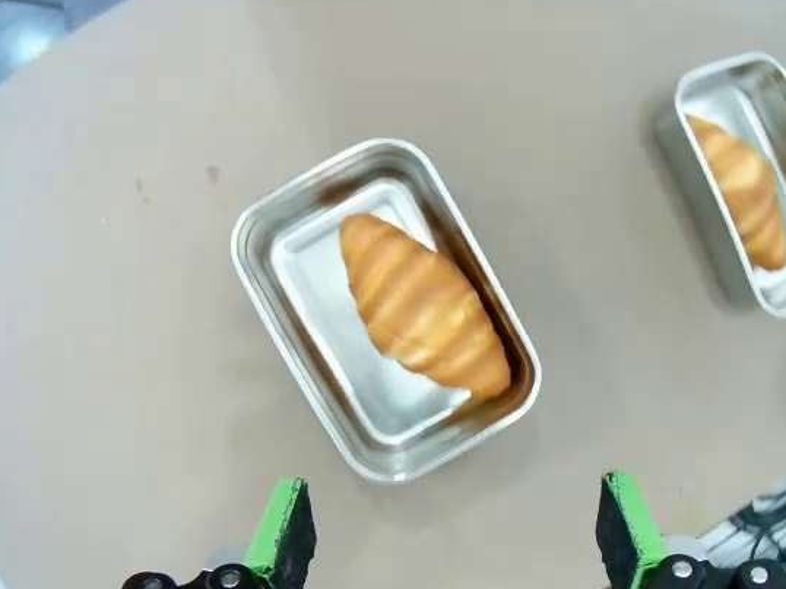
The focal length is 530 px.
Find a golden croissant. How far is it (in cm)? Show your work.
Pixel: (427, 320)
Edges: (376, 217), (458, 386)
Size in pixels = √((458 - 376)² + (386 - 217)²) = 188 px
Physical size ≈ 11.6 cm
Distance = focal length × physical size / size in pixels = 530 × 11.6 / 188 = 32.7 cm
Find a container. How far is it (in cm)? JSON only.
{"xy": [395, 423], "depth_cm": 35.7}
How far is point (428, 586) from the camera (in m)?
0.37
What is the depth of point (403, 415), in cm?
35.7
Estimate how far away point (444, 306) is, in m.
0.31
